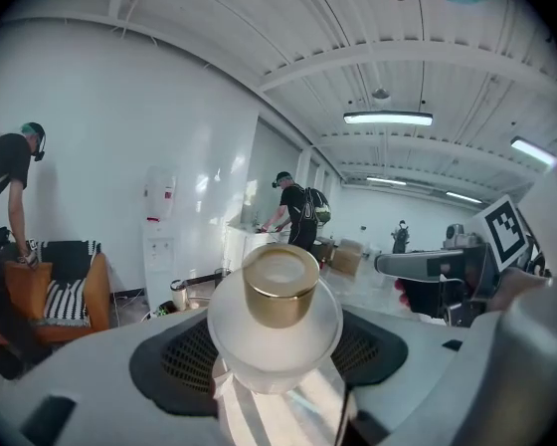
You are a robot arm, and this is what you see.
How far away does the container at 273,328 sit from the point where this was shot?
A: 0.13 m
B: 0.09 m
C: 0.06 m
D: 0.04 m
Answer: C
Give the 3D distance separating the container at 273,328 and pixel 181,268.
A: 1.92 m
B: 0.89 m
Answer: A
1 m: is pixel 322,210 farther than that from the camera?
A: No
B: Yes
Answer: B
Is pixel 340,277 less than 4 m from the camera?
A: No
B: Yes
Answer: B
